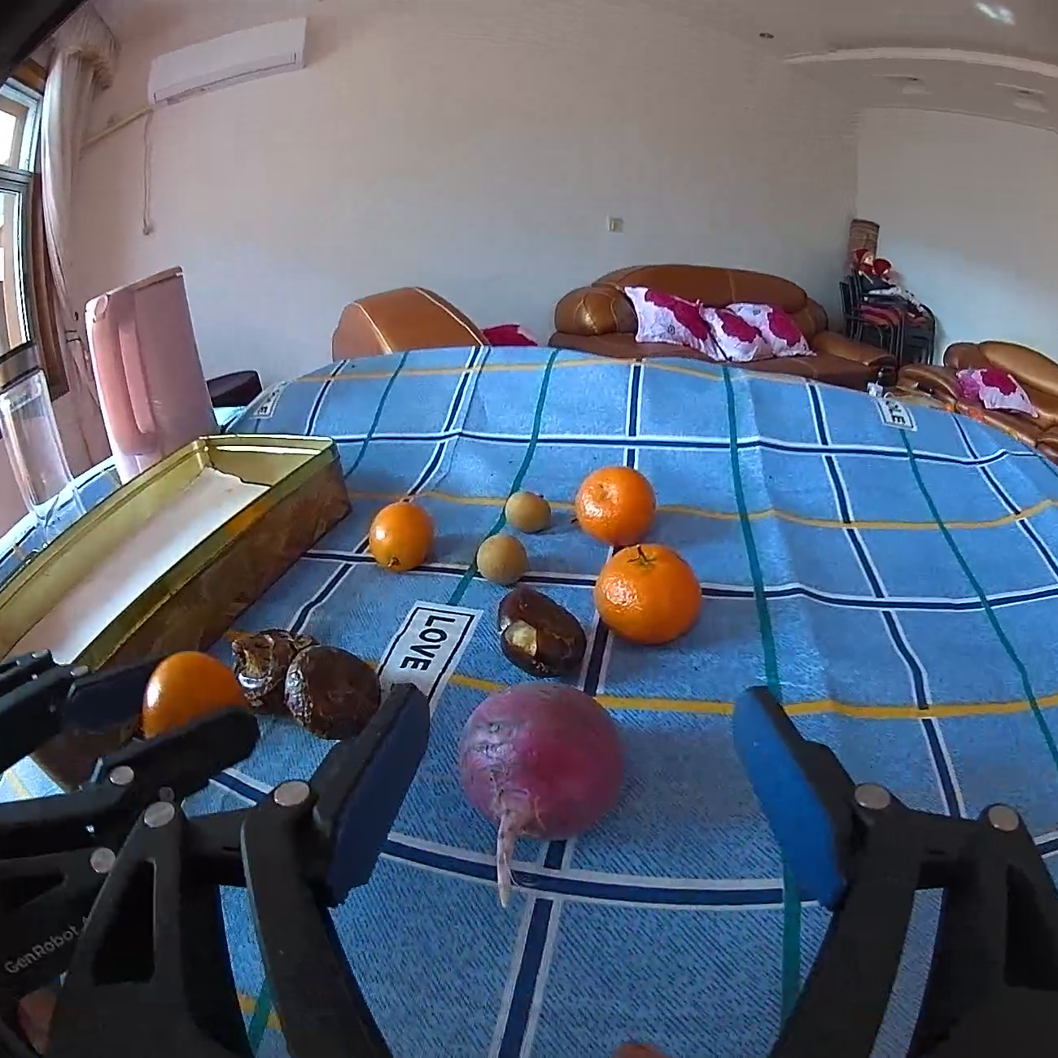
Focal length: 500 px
The orange seen at (647, 589) measures 47 millimetres across.
Seen from the camera, the reddish-purple round fruit seen at (539, 747) lies at a depth of 131 millimetres.
